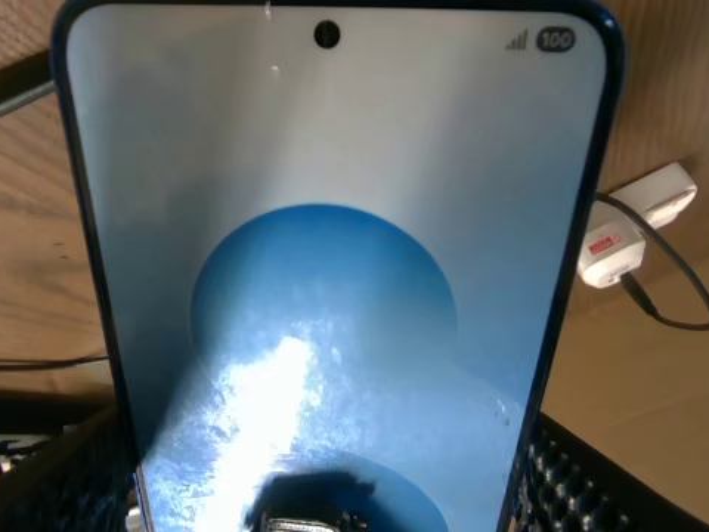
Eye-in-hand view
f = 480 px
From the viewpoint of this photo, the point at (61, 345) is 305 millimeters away.
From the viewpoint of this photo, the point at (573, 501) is 74 millimeters away.
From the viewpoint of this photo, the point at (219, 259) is 74 millimeters away.
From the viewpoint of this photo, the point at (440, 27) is 62 millimeters away.
